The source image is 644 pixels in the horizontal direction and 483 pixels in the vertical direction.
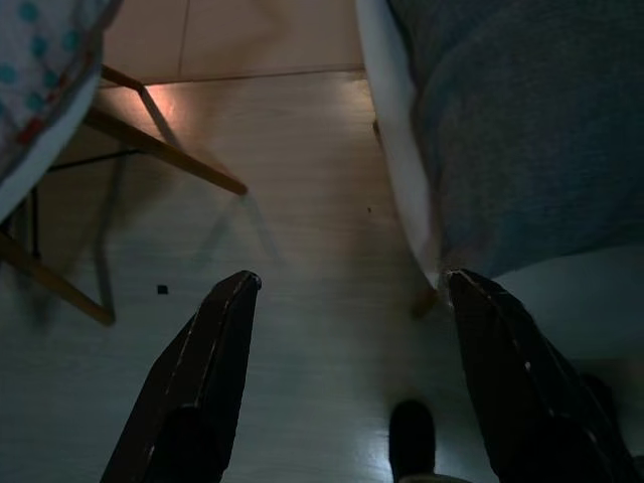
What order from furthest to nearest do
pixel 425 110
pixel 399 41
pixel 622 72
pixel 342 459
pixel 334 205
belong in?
pixel 334 205 > pixel 342 459 > pixel 399 41 > pixel 425 110 > pixel 622 72

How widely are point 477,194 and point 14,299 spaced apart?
3.339ft

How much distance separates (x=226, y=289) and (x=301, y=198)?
2.410 feet

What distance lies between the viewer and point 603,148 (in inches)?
7.59

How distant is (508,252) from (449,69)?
4.30 inches

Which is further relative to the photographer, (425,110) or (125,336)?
(125,336)

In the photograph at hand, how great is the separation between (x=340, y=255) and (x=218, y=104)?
420 millimetres

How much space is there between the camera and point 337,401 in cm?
72.5

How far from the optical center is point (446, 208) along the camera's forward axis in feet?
0.79

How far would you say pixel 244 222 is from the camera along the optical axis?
830 mm

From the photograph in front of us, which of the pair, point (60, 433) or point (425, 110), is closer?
point (425, 110)

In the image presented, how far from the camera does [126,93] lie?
0.92 meters

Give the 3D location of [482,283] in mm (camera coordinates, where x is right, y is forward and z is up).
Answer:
(37, 96, -10)

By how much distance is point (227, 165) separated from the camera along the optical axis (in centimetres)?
85.4

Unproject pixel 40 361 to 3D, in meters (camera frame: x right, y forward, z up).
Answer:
(-0.597, 0.854, -0.258)

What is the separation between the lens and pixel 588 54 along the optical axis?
19.5 centimetres

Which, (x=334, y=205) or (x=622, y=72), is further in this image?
(x=334, y=205)

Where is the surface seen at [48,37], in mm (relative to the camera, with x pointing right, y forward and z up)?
(-224, 331, 162)

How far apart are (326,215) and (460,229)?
1.920ft

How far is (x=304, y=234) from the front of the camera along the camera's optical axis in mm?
809

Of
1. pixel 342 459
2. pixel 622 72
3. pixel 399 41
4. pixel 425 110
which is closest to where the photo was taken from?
pixel 622 72

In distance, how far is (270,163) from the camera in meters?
0.84
